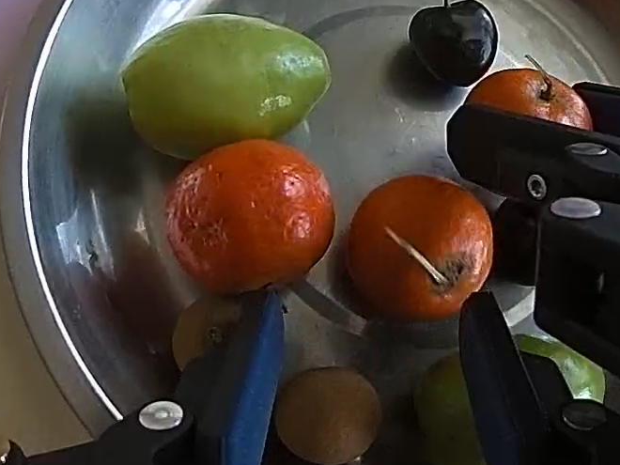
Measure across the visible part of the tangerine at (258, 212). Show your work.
Real size ≈ 3.9 cm
Opposite edges: (166, 232), (330, 197)
Apparent size = sqrt((330 - 166)^2 + (232 - 197)^2) = 168 px
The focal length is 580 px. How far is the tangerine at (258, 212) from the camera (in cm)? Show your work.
Depth = focal length * real size / apparent size = 580 * 3.9 / 168 = 13.5 cm
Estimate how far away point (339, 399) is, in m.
0.128
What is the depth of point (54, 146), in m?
0.127
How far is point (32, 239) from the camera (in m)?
0.112
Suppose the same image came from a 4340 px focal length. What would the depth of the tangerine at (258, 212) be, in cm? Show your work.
Depth = focal length * real size / apparent size = 4340 * 3.9 / 168 = 100.8 cm
